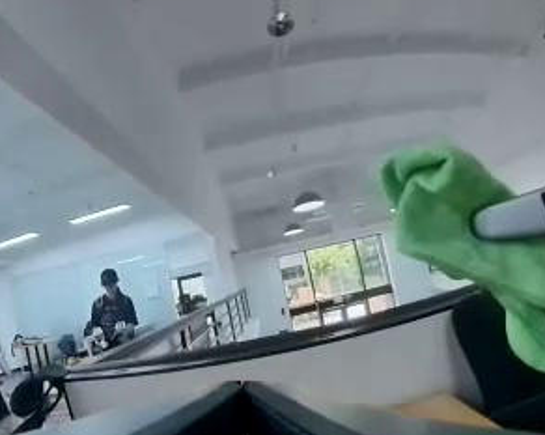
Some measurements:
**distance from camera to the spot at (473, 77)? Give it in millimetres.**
4367 millimetres

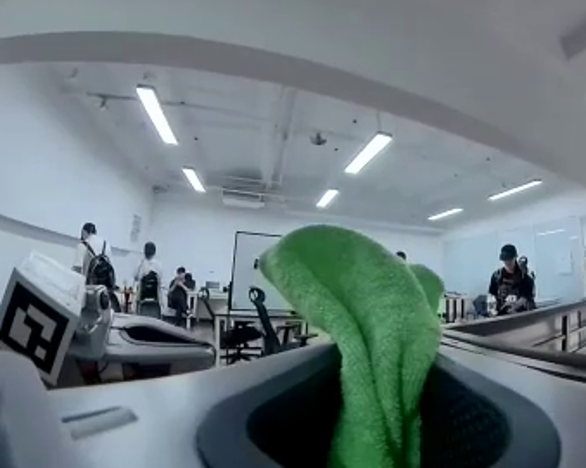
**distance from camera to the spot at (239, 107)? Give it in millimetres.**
3455 millimetres

